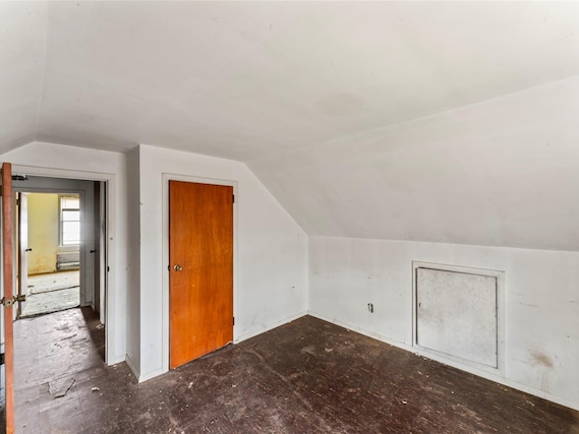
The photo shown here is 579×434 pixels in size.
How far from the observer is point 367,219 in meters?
3.02

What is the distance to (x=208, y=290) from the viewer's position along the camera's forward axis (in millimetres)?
2935

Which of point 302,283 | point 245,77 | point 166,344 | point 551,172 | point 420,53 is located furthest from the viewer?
point 302,283

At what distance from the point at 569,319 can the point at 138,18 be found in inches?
129

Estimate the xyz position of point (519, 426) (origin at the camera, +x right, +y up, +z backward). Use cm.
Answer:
(165, -150, -191)

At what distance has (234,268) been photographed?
318 cm

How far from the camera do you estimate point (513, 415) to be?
2.01 m

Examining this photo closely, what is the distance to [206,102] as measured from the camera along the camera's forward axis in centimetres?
160

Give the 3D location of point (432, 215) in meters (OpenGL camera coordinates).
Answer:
(1.34, 0.01, -2.51)

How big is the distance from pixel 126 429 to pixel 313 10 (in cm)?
272

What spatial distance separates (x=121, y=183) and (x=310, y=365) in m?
2.64

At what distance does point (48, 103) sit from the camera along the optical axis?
1567mm

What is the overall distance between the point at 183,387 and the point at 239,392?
510 mm

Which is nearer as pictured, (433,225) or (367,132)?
(367,132)

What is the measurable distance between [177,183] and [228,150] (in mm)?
586

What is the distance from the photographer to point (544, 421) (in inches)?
76.8

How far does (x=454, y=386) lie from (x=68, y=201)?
28.6ft

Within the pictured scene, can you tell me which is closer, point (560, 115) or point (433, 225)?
point (560, 115)

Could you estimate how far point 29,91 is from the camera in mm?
1325

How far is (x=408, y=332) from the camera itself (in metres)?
3.01

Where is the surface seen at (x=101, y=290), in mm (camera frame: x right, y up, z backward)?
(-2605, -1018, -3854)

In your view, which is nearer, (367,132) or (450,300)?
(367,132)

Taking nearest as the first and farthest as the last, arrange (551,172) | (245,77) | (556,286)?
(245,77) < (551,172) < (556,286)
